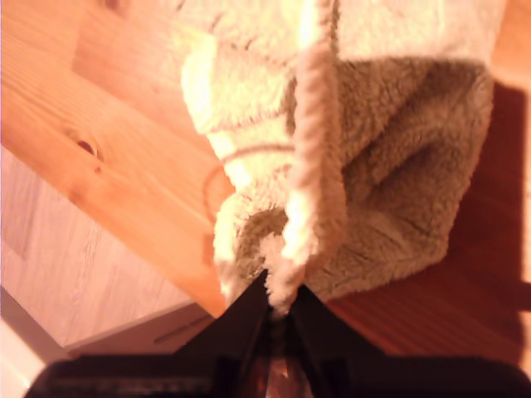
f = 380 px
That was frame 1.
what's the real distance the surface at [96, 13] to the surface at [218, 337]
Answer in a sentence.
A straight line from the surface at [96, 13] to the surface at [218, 337] would be 24.5 centimeters long.
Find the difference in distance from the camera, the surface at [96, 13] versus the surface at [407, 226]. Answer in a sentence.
Relative to the surface at [407, 226], the surface at [96, 13] is further back by 9.0 centimeters.
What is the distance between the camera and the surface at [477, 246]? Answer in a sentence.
The distance between the camera and the surface at [477, 246] comes out to 15.7 centimeters.
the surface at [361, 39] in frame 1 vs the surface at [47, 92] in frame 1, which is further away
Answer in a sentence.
Of the pair the surface at [361, 39] in frame 1 and the surface at [47, 92] in frame 1, the one farther out is the surface at [47, 92] in frame 1.
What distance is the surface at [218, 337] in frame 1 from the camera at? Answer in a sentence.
Measured from the camera, the surface at [218, 337] in frame 1 is 8.5 centimeters away.
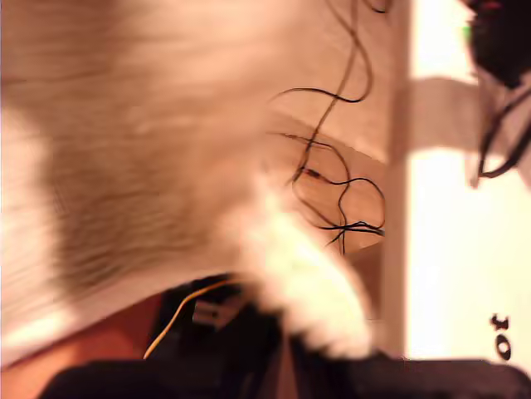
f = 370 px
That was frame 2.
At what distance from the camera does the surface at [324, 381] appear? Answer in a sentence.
In camera coordinates, the surface at [324, 381] has a depth of 7.2 centimeters.
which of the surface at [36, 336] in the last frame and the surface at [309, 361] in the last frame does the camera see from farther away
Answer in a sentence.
Out of the surface at [36, 336] in the last frame and the surface at [309, 361] in the last frame, the one further from the camera is the surface at [36, 336] in the last frame.
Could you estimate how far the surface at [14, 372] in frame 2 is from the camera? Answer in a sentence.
The camera is separated from the surface at [14, 372] in frame 2 by 12.0 centimeters.
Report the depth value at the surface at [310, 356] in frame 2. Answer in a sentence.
The range from the camera to the surface at [310, 356] in frame 2 is 8.4 centimeters.
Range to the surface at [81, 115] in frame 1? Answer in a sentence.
Measured from the camera, the surface at [81, 115] in frame 1 is 26.3 centimeters away.
